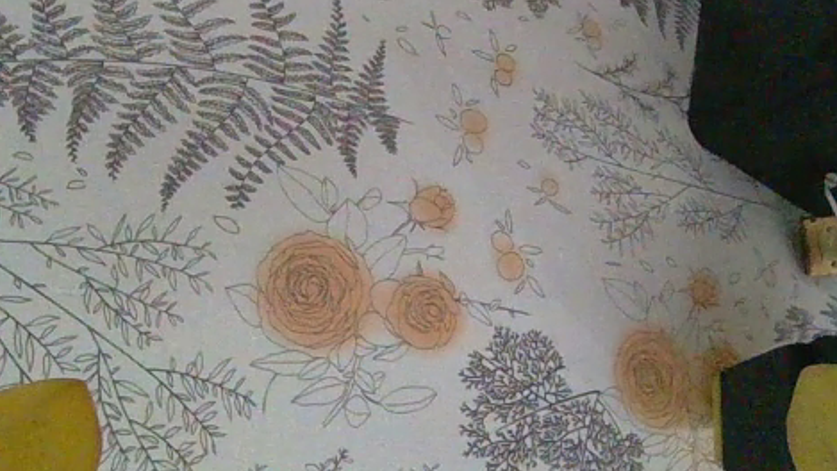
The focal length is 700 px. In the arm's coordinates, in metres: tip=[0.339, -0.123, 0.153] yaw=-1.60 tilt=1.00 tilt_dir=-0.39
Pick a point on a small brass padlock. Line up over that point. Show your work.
Small brass padlock: pixel (828, 243)
Where the gripper would land: (220, 454)
Error right in the picture ~ 0.280 m
Error up in the picture ~ 0.097 m
Picture right, in the arm's axes = (cos(yaw), sin(yaw)) = (cos(-1.60), sin(-1.60)) = (-0.029, -1.000)
Picture up, in the arm's axes = (-sin(yaw), cos(yaw)) = (1.000, -0.029)
Move = error right * picture right + error up * picture up = 0.280 * (-0.029, -1.000) + 0.097 * (1.000, -0.029) = (0.089, -0.283) m
Target = tip + move = (0.339, -0.123) + (0.089, -0.283) = (0.428, -0.406) m
Distance to move = sqrt(0.089**2 + (-0.283)**2) = 0.297 m
Lined up before the move (within 0.02 m)? 0.297 >= 0.02, so no
